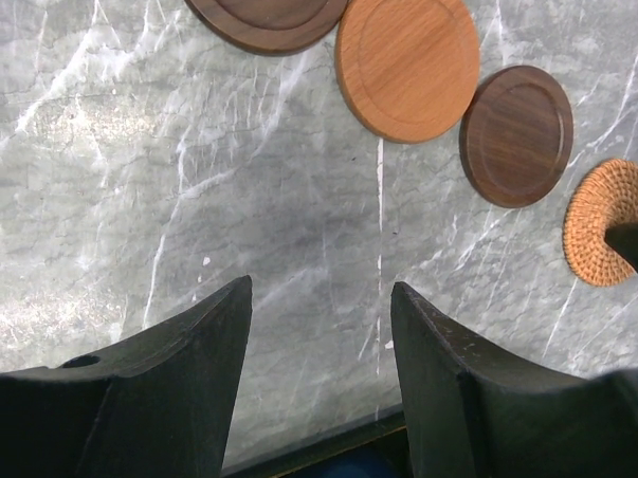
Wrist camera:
From the middle of the image, which direction, left or right, should a sideways sweep go so that it meets the dark wooden coaster at (518, 121) on its way to the border? Answer: right
If the photo were rotated a quarter turn clockwise, would the basket-weave coaster at (617, 194) end up nearer the top or bottom? Answer: bottom
